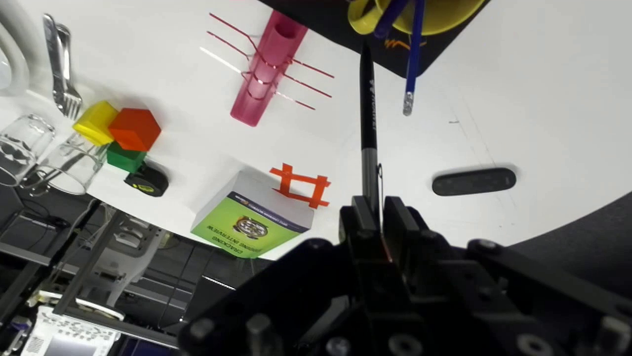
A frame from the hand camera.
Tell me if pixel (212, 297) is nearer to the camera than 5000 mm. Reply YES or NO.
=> YES
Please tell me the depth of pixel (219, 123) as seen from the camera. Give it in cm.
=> 54.1 cm
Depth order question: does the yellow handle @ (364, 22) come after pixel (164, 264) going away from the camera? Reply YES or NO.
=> NO
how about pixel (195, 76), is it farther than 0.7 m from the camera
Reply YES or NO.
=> NO
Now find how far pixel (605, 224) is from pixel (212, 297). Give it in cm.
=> 222.2 cm
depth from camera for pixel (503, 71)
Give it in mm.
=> 383 mm
